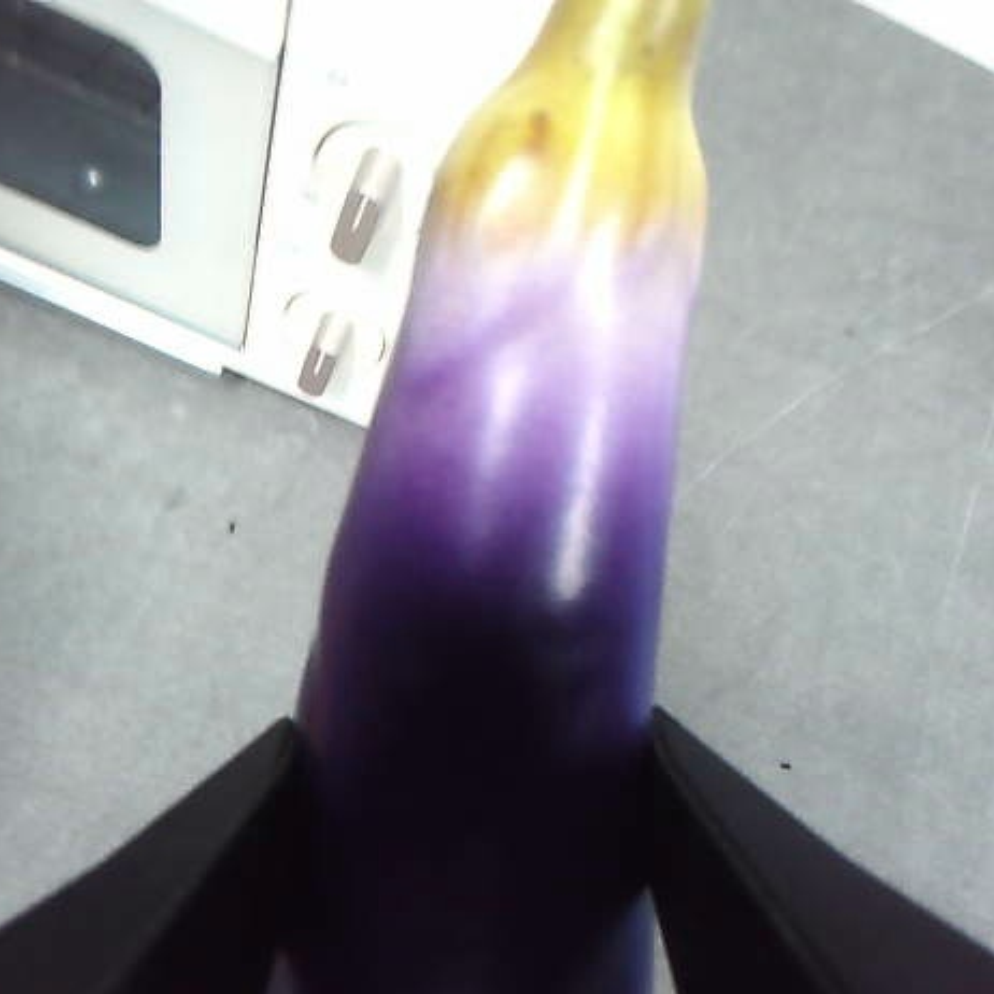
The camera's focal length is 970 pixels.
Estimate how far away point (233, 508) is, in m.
0.39
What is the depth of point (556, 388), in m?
0.10
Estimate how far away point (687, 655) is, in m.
0.42
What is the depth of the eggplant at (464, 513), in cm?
10.3
